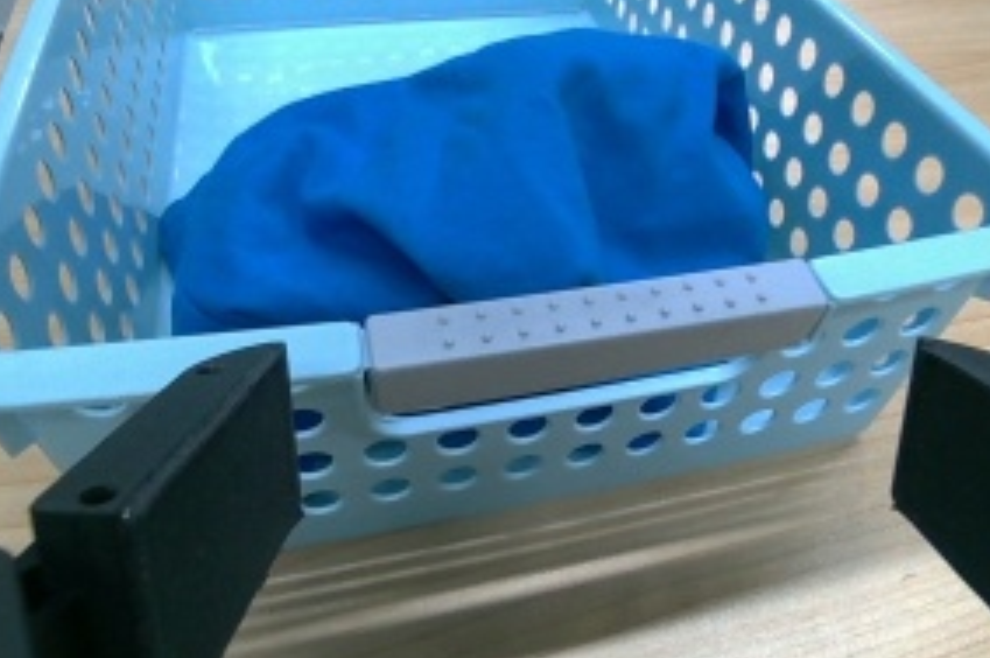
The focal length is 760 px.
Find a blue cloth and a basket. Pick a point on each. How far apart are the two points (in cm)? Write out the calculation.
Blue cloth: at (526, 169), depth ≈ 15.1 cm
Basket: at (204, 15), depth ≈ 33.8 cm
Offset in the image plane ≈ 18.0 cm
Depth offset = 33.8 - 15.1 = 18.7 cm
Total distance = √(offset in the image plane² + depth offset²) = √(18.0² + 18.7²) = 26.0 cm
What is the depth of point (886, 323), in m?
0.167
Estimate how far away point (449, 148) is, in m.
0.159
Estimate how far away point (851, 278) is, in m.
0.135
